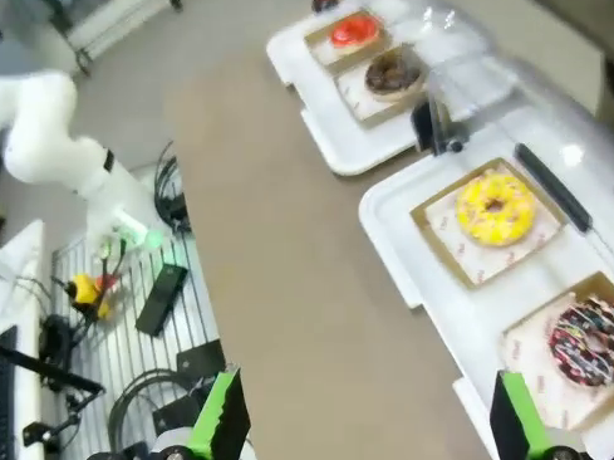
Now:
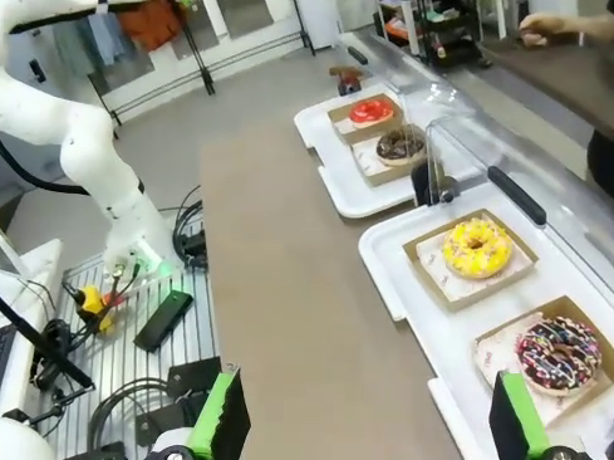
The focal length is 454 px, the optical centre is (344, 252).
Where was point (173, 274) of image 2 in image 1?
[163, 244]
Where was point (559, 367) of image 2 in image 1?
[595, 364]
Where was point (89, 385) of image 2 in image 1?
[98, 390]
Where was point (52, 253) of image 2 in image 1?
[36, 237]
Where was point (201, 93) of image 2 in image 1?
[169, 12]
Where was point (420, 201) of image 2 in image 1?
[423, 147]
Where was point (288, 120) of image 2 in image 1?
[260, 48]
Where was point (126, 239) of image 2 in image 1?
[105, 215]
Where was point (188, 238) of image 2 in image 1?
[172, 200]
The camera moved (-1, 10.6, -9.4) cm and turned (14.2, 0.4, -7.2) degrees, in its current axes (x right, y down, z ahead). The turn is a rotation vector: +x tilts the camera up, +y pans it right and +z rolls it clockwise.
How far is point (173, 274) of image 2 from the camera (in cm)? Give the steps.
Match in image 1: (163, 244)
Lens distortion: too large to triangulate
Estimated depth ≈ 99.1 cm
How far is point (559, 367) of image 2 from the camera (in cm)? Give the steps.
Match in image 1: (595, 364)
Lens distortion: too large to triangulate
Estimated depth ≈ 43.1 cm
